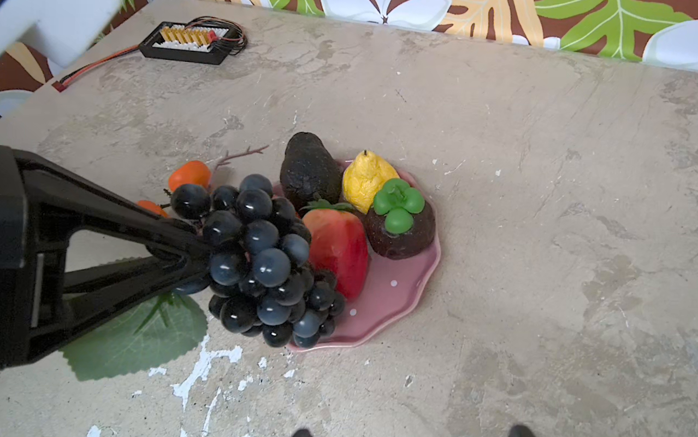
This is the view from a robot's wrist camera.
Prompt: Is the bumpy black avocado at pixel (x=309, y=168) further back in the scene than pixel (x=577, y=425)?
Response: Yes.

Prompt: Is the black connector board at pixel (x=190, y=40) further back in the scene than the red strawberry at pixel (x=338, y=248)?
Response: Yes.

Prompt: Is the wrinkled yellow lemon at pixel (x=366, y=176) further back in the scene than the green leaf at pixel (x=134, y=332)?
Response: Yes.

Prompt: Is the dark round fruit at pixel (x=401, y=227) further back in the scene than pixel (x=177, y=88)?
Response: No.

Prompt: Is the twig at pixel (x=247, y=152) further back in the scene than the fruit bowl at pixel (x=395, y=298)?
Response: Yes.

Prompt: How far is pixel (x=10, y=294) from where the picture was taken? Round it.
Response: I'd say 14 cm.

